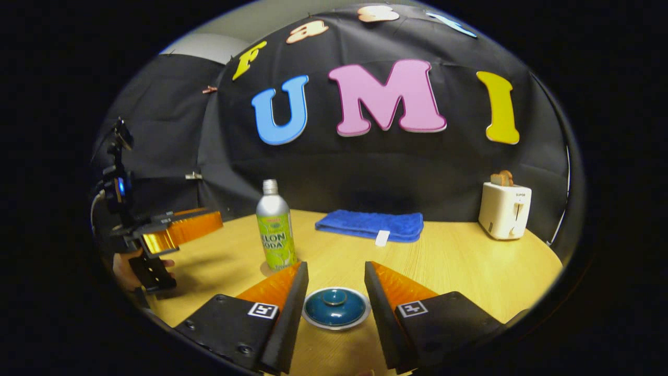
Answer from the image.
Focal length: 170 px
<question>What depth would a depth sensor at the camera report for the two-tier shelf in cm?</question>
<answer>No two-tier shelf in view</answer>
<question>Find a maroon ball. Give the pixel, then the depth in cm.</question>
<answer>Not in view</answer>
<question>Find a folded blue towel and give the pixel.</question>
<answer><370, 225></answer>
